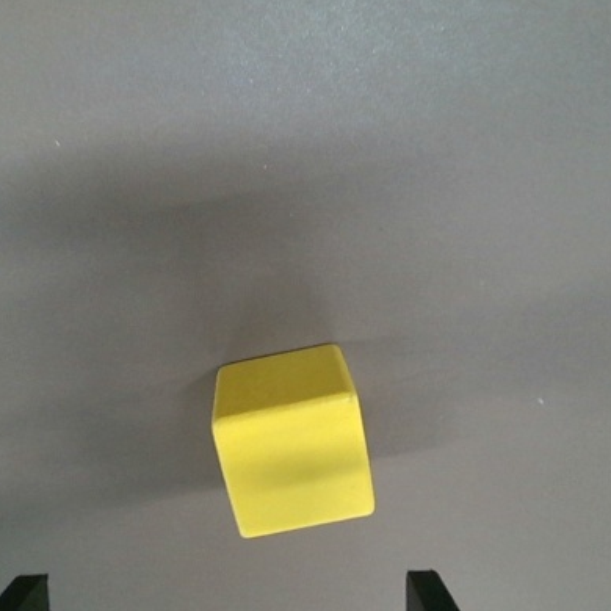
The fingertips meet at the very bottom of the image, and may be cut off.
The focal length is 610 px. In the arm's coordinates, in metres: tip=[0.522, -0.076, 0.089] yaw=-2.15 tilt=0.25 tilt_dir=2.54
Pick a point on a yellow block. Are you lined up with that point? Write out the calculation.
Yellow block: at (287, 414)
Going straight down, the gripper lands at: (235, 491)
Offset right in the image: about 0.018 m
Offset up in the image: about 0.029 m
Image right, in the arm's axes = (cos(yaw), sin(yaw)) = (cos(-2.15), sin(-2.15)) = (-0.547, -0.837)
Image up, in the arm's axes = (-sin(yaw), cos(yaw)) = (0.837, -0.547)
Move = offset right * image right + offset up * image up = 0.018 * (-0.547, -0.837) + 0.029 * (0.837, -0.547) = (0.014, -0.031) m
Target = tip + move = (0.522, -0.076) + (0.014, -0.031) = (0.536, -0.107) m
Length of the move = sqrt(0.014^2 + (-0.031)^2) = 0.034 m
Lined up (within 0.02 m)? 0.034 >= 0.02, so no
